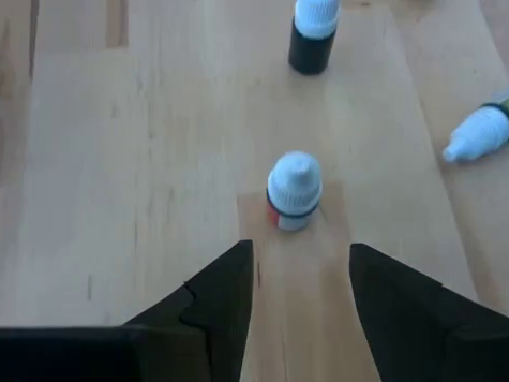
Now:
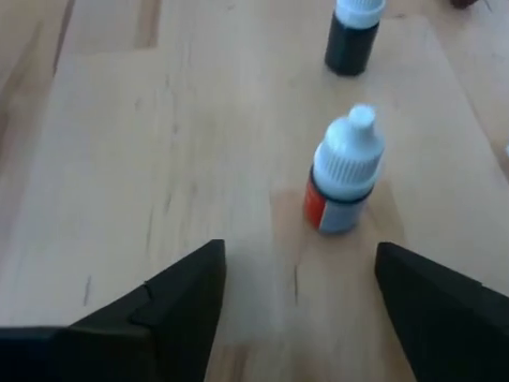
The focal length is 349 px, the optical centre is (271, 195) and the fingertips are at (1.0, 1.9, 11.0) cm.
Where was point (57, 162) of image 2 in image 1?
[47, 171]
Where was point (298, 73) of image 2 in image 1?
[263, 71]
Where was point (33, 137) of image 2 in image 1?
[21, 147]
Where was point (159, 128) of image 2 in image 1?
[135, 133]
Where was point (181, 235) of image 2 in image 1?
[163, 236]
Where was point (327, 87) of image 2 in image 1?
[290, 87]
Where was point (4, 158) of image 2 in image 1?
out of view
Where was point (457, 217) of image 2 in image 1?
[395, 213]
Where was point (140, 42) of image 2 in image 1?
[111, 40]
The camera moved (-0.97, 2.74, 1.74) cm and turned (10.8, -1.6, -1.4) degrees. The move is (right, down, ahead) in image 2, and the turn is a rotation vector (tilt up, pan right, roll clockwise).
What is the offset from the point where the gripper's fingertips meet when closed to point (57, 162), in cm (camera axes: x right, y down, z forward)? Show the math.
Match in image 1: (47, 171)
Lens distortion: small
Without the rotation = (47, 171) rotated by (-10.8, 1.6, 1.4) degrees = (60, 232)
Shift in y = 232 - 162 = 70 px
Pixels from centre = 232 - 195 = 37 px
Depth = (focal length * move down - pixels from centre * move ahead) / shift = (349 * 2.74 - 37 * 1.74) / 70 = (956.26 - 64.38) / 70 = 891.88 / 70 = 12.7 cm
Right of the camera = (x - centre x) * depth / focal length = (57 - 271) * 12.7 / 349 = -7.8 cm
Down from the camera = (y - centre y) * depth / focal length = (162 - 195) * 12.7 / 349 = -1.2 cm
From the fingertips = (right, down, depth) - fingertips = (-7.8, -1.2, 12.7) - (1.0, 1.9, 11.0) = (-8.8, -3.1, 1.7) cm
Would the fingertips close on that exact spot? no
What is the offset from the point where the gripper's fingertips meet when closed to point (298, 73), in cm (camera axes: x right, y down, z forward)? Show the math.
Match in image 1: (263, 71)
Lens distortion: small
Without the rotation = (263, 71) rotated by (-10.8, 1.6, 1.4) degrees = (275, 141)
Shift in y = 141 - 73 = 68 px
Pixels from centre = 141 - 195 = -54 px
Depth = (focal length * move down - pixels from centre * move ahead) / shift = (349 * 2.74 - (-54) * 1.74) / 68 = (956.26 - (-93.96)) / 68 = 1050.22 / 68 = 15.4 cm
Right of the camera = (x - centre x) * depth / focal length = (298 - 271) * 15.4 / 349 = 1.2 cm
Down from the camera = (y - centre y) * depth / focal length = (73 - 195) * 15.4 / 349 = -5.4 cm
From the fingertips = (right, down, depth) - fingertips = (1.2, -5.4, 15.4) - (1.0, 1.9, 11.0) = (0.2, -7.3, 4.4) cm
Would the fingertips close on that exact spot? no
